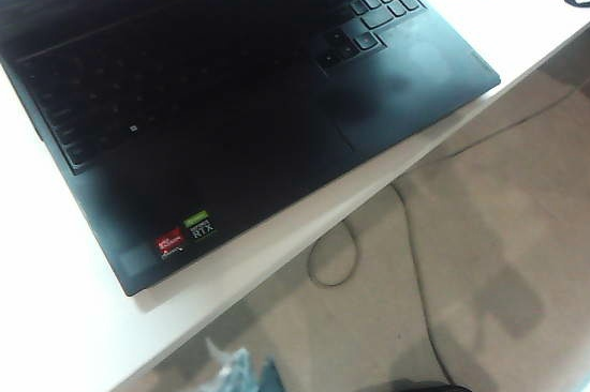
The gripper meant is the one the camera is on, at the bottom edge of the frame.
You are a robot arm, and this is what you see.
1. How much more must the gripper move forward for its fingers to be level with the keypad @ (378, 8)?
A. 4.11 metres B. 0.41 metres C. 0.89 metres D. 1.91 metres
B.
2. which way to nudge the arm for the keypad @ (378, 8), left or right
A. left B. right
B.
